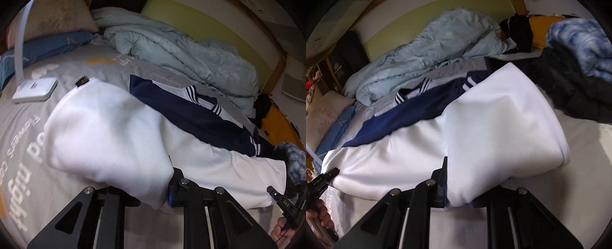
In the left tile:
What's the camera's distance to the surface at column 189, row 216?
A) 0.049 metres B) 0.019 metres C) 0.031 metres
A) 0.049 metres
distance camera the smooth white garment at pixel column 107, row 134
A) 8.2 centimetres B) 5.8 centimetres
A) 8.2 centimetres
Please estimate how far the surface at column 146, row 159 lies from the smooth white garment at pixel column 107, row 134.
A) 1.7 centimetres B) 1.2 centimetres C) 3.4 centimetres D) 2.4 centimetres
C) 3.4 centimetres
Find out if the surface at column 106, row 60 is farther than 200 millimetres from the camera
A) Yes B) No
A) Yes
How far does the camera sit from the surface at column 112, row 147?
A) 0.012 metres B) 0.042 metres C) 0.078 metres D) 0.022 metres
C) 0.078 metres
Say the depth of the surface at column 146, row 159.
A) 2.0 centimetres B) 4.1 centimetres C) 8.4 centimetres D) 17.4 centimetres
C) 8.4 centimetres
